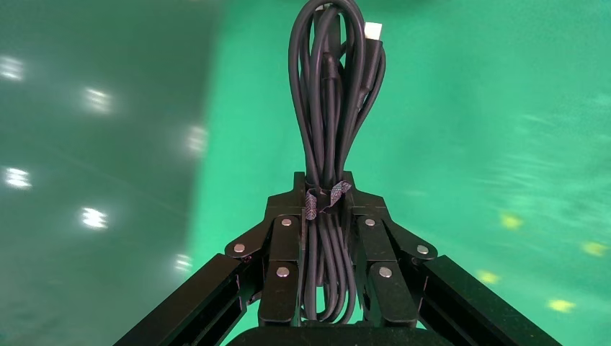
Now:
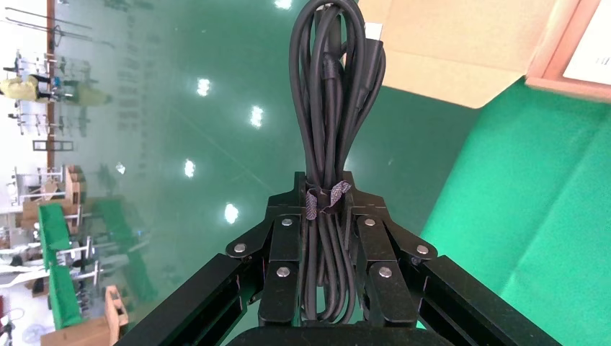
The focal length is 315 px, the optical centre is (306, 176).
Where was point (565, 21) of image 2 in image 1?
out of view
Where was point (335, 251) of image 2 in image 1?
moved
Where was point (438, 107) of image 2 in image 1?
[177, 18]
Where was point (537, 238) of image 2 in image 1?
[296, 148]
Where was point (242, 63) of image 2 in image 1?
out of view
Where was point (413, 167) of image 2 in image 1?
[171, 98]
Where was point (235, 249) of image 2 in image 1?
on the gripper
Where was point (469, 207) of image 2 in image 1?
[233, 131]
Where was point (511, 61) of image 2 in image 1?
out of view
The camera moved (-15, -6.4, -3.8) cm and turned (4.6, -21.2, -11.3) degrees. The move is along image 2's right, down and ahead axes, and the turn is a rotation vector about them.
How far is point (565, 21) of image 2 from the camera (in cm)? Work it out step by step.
Same point in image 1: out of view, so can't triangulate
Depth by eye ≈ 31.3 cm
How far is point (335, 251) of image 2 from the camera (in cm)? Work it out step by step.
Same point in image 1: it moved, so can't triangulate
Depth by eye ≈ 14.8 cm
